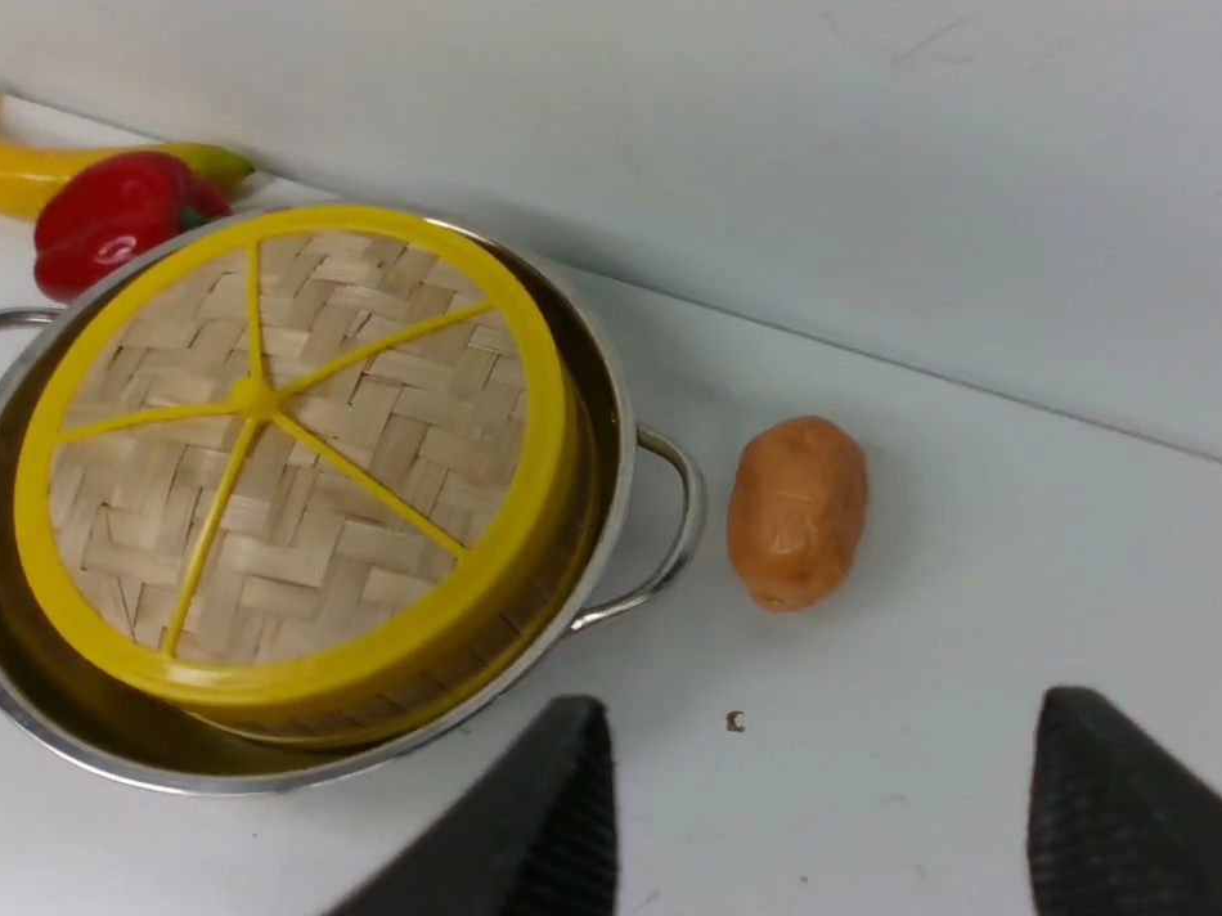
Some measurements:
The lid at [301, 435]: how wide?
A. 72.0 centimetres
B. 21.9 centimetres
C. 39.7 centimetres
B
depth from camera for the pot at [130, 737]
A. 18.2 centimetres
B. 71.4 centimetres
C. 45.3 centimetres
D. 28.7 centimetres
C
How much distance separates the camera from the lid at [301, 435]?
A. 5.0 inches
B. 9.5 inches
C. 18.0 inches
C
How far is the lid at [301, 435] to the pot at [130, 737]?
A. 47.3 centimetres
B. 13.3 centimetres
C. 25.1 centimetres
B
